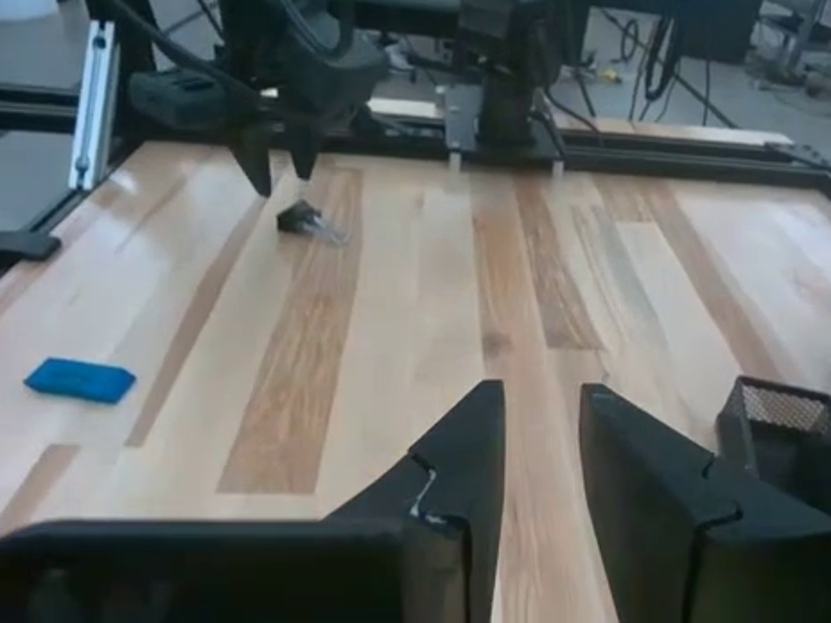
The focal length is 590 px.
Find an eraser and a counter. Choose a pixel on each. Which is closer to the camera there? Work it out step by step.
Eraser: at (79, 379), depth ≈ 31.4 cm
Counter: at (523, 263), depth ≈ 46.8 cm
Compare the depths: 31.4 < 46.8
Answer: eraser
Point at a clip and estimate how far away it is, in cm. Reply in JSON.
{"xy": [309, 219], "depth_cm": 47.2}
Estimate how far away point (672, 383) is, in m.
0.374
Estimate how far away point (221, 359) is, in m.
0.346
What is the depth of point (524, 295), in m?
0.434
